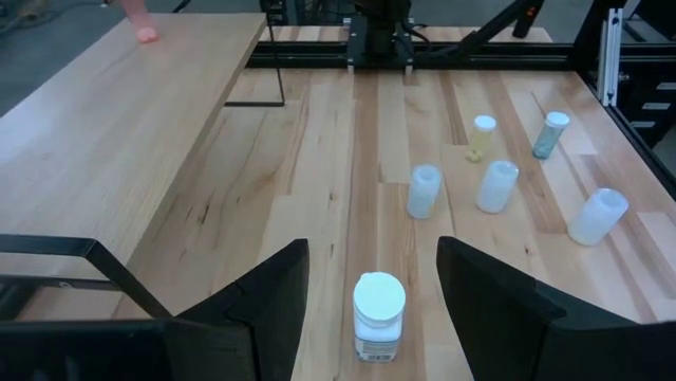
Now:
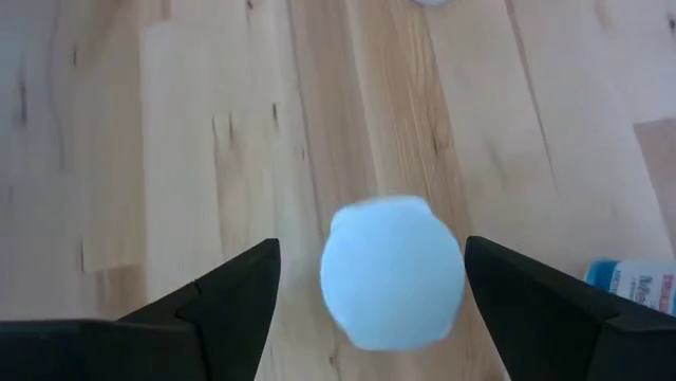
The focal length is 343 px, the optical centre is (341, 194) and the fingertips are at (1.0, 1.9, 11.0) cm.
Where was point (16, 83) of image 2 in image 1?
[205, 204]
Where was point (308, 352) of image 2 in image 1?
[322, 374]
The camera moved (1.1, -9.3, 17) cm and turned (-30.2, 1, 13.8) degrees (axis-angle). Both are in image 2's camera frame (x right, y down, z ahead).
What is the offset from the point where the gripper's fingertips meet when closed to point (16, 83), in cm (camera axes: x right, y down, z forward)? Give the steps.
Match in image 1: (205, 204)
Lens distortion: small
With the camera's turn undone = (205, 204) rotated by (30.2, -1, -13.8) degrees = (166, 49)
Disparity in x = 166 - 16 = 150 px
Pixels from centre = 166 - 341 = -175 px
Depth = (focal length * move right - pixels from centre * move ahead) / disparity = (343 * 1.1 - (-175) * 17) / 150 = (377.3 - (-2975)) / 150 = 3352.3 / 150 = 22.3 cm
Right of the camera ~ -21.4 cm
Down from the camera ~ -7.3 cm
Offset = (right, down, depth) - fingertips = (-21.4, -7.3, 22.3) - (1.0, 1.9, 11.0) = (-22.4, -9.2, 11.3) cm
Between the fingers? no
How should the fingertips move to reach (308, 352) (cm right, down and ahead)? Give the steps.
Match in image 1: (322, 374)
Lens distortion: small
With the camera's turn undone = (322, 374) rotated by (30.2, -1, -13.8) degrees = (336, 181)
Disparity in y = 181 - 352 = -171 px
Pixels from centre = 181 - 194 = -13 px
Depth = (focal length * move down - pixels from centre * move ahead) / disparity = (343 * (-9.3) - (-13) * 17) / (-171) = (-3189.9 - (-221)) / (-171) = -2968.9 / (-171) = 17.4 cm
Right of the camera = (x - centre x) * depth / focal length = (308 - 341) * 17.4 / 343 = -1.7 cm
Down from the camera = (y - centre y) * depth / focal length = (352 - 194) * 17.4 / 343 = 8.0 cm
Offset = (right, down, depth) - fingertips = (-1.7, 8.0, 17.4) - (1.0, 1.9, 11.0) = (-2.7, 6.1, 6.4) cm
Between the fingers? no
